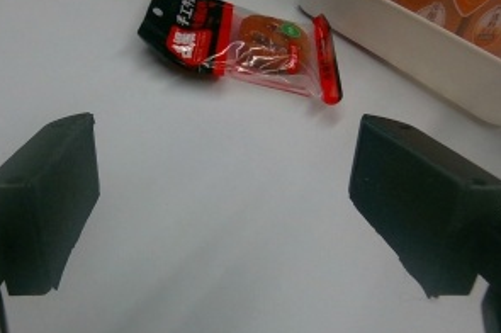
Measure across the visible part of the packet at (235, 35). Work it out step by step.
Physical size ≈ 15.1 cm
Endpoints: (149, 6), (337, 71)
Size in pixels = sqrt((337 - 149)^2 + (71 - 6)^2) = 199 px
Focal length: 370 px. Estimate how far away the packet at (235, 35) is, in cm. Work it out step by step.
Depth = focal length * physical size / size in pixels = 370 * 15.1 / 199 = 28.1 cm
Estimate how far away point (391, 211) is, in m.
0.088
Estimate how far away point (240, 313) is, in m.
0.172
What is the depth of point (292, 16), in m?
0.356
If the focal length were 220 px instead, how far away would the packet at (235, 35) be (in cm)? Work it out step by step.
Depth = focal length * physical size / size in pixels = 220 * 15.1 / 199 = 16.7 cm
